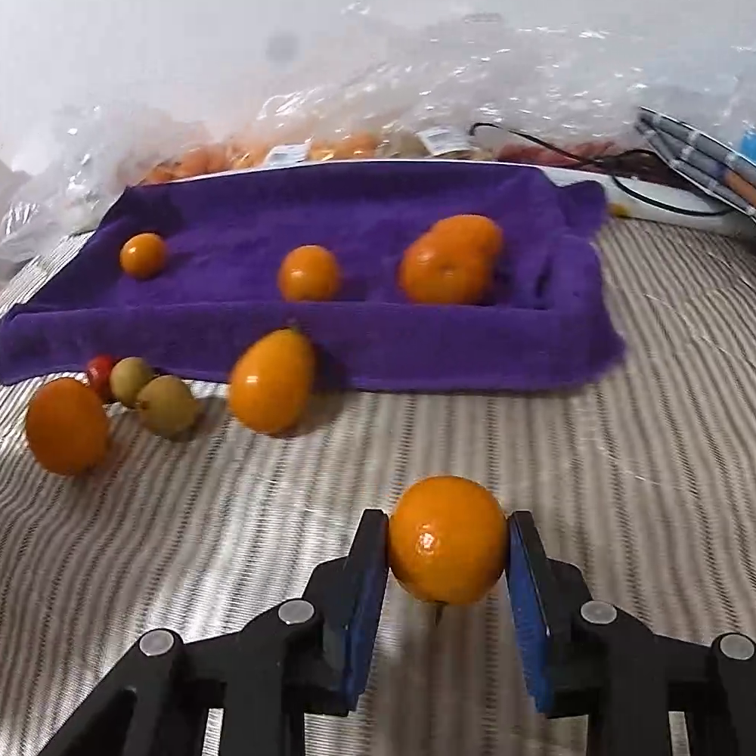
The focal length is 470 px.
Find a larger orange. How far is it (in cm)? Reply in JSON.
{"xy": [447, 545], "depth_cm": 9.7}
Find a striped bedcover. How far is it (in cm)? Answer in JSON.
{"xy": [742, 477], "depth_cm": 16.0}
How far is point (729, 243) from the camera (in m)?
0.324
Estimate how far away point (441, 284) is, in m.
0.206
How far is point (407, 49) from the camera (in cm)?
38.4
